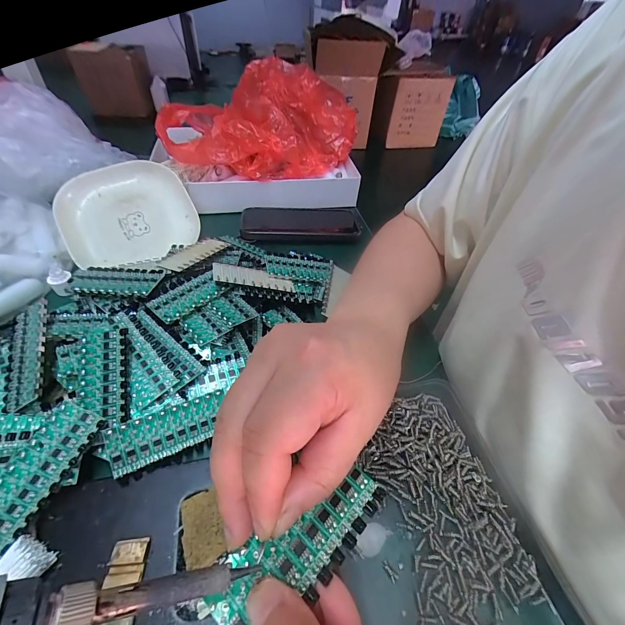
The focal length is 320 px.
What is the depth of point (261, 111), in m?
0.406
